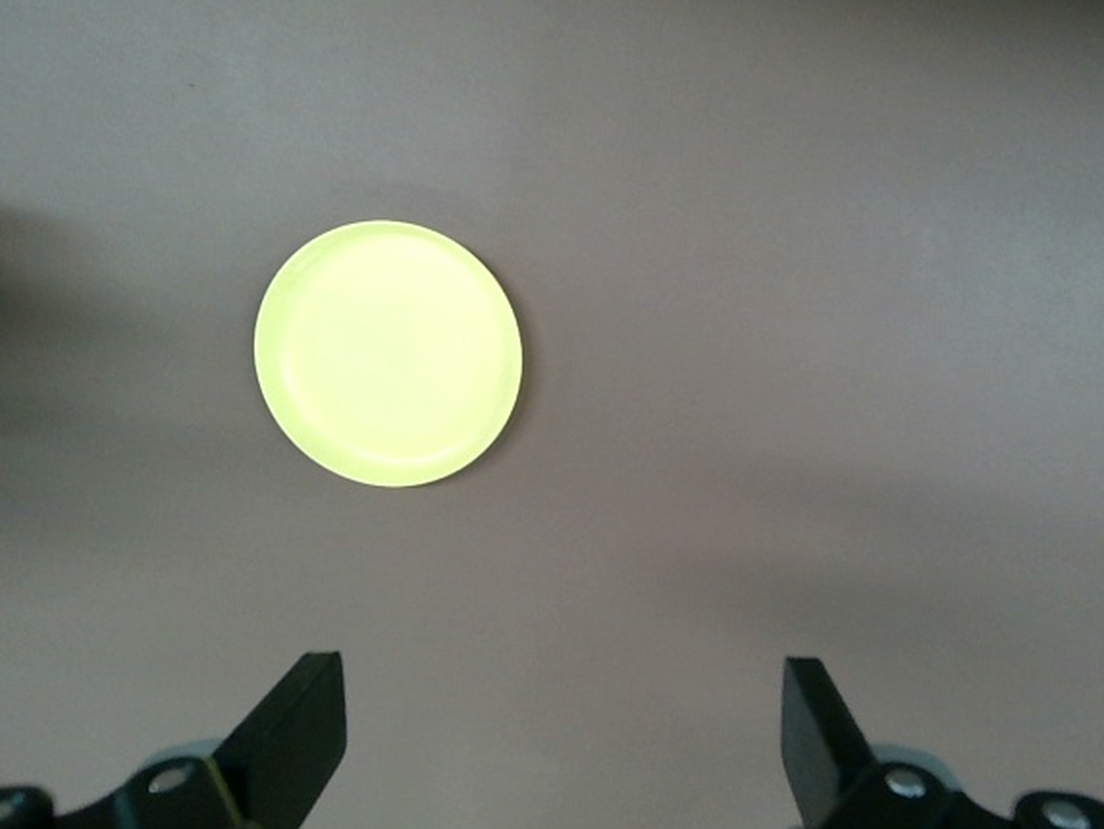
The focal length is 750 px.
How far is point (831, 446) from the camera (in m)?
0.536
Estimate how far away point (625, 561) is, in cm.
54.8
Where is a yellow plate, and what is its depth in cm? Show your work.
Location: (388, 347)
Endpoints: (255, 353), (521, 353)
Size in pixels = 521 - 255 = 266 px
Real size ≈ 18.4 cm
Depth = focal length · real size / size in pixels = 750 · 18.4 / 266 = 51.9 cm
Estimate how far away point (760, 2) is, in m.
0.490
